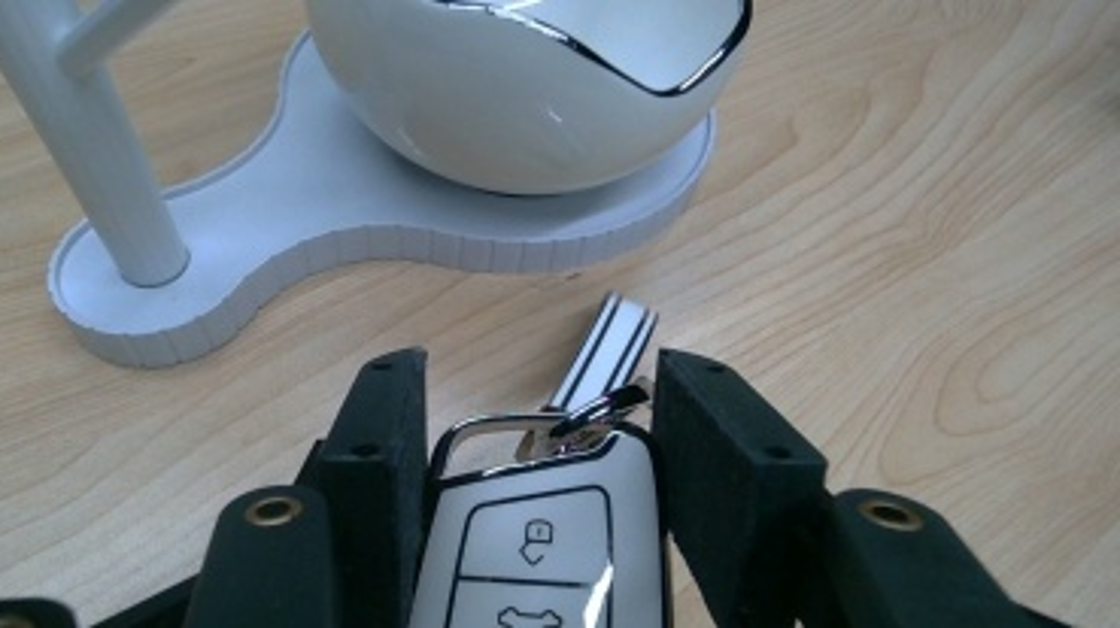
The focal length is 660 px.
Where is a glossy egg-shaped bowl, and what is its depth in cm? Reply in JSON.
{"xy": [532, 95], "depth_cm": 15.8}
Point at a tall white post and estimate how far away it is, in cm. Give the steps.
Position in the image: (71, 104)
Edges: (49, 151), (122, 108)
Size in pixels = √((122 − 49)² + (151 − 108)²) = 85 px
True size ≈ 2.0 cm
Distance from the camera = focal length × true size / size in pixels = 660 × 2.0 / 85 = 15.5 cm
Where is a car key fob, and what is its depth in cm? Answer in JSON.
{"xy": [578, 599], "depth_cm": 8.7}
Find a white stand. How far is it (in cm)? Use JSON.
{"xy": [174, 262], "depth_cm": 19.2}
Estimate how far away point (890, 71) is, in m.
0.308
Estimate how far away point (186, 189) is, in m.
0.213
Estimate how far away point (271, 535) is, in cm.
6.5
